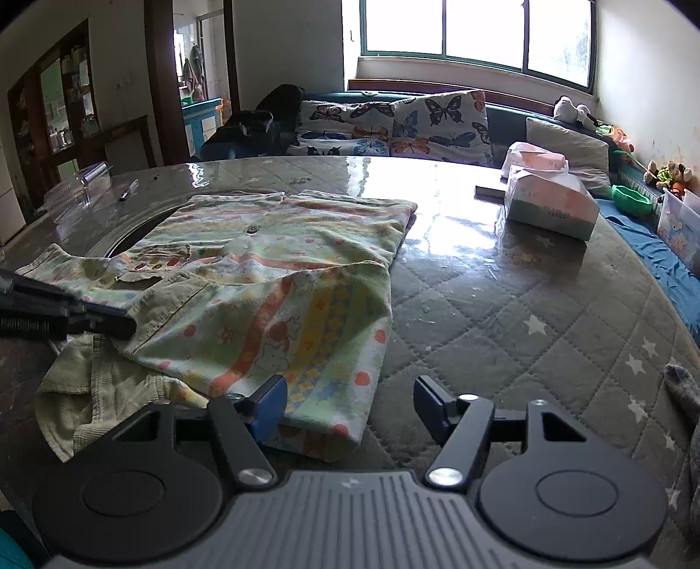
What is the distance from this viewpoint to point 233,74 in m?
1.784

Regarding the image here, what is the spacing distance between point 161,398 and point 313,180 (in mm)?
399

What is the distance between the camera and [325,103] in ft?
5.595

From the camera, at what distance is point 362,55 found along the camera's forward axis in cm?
211.4

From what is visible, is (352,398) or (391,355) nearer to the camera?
(352,398)

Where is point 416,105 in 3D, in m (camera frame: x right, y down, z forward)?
(0.381, -1.126, 1.583)

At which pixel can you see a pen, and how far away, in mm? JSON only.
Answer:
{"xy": [128, 190], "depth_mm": 533}

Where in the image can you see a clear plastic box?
(76, 187)

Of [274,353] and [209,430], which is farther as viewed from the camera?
[274,353]

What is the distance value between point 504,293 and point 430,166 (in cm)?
35.8

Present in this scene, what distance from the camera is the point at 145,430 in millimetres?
70

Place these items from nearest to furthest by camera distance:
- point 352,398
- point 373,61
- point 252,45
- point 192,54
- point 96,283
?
point 352,398 → point 96,283 → point 252,45 → point 373,61 → point 192,54

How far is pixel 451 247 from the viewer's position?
0.315m

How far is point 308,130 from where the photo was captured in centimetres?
174.1

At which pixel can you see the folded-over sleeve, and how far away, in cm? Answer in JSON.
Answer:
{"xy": [306, 332], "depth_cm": 20.2}

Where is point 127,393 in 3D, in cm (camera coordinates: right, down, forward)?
(-14.5, 5.9, 17.2)

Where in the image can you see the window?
(476, 31)

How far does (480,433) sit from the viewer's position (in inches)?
2.92

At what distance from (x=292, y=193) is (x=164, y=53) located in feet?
8.806

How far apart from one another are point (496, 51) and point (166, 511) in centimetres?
304.8

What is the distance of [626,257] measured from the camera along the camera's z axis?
1.020ft
